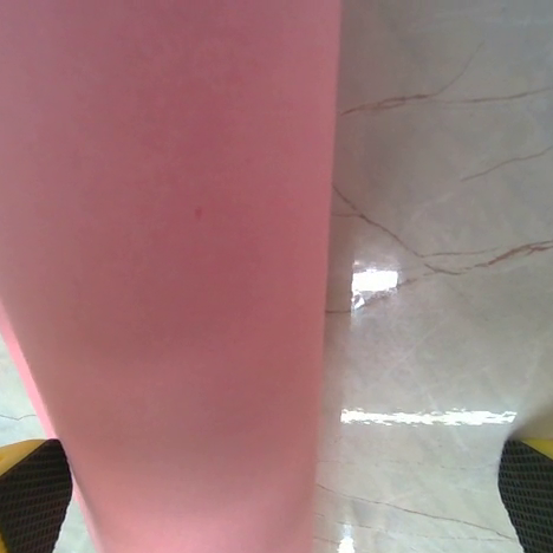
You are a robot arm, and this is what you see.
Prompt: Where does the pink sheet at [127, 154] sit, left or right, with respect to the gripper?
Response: Left, as far as I can tell.

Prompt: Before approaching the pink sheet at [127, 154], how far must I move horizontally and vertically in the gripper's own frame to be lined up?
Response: It's 2.5 centimetres left and 5.9 centimetres up.

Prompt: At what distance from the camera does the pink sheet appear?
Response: Somewhere near 7.3 centimetres.

